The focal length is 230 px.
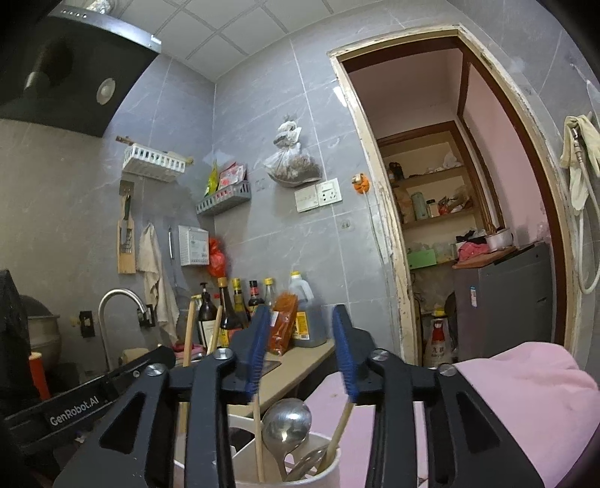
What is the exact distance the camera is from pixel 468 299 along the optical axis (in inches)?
38.24

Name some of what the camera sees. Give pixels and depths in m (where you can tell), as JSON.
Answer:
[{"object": "metal spoon", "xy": [286, 422], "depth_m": 0.128}, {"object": "open doorway", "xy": [468, 210], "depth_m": 1.565}, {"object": "white cup", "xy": [326, 477]}]

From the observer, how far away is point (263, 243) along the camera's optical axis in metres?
0.920

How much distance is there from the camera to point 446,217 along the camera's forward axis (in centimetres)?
167.6

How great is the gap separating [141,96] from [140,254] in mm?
764

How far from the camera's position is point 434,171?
1.680 meters

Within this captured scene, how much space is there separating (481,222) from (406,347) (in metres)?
1.552

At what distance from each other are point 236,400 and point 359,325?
2.341 feet

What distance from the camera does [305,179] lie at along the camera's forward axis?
0.798m

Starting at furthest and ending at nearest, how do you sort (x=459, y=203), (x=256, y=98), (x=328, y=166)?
1. (x=459, y=203)
2. (x=256, y=98)
3. (x=328, y=166)

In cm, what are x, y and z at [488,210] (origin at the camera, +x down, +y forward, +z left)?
(-32.6, 139.1, -156.2)

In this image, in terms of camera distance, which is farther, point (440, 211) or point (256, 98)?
point (440, 211)

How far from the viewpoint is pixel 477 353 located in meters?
0.831

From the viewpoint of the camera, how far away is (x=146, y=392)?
59 mm

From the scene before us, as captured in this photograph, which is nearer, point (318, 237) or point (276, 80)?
point (318, 237)

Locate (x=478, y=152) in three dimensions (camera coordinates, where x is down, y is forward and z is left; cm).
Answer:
(-80.1, 132.5, -147.9)

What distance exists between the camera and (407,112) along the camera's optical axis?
174.1cm

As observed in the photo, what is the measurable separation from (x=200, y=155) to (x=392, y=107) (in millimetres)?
1779
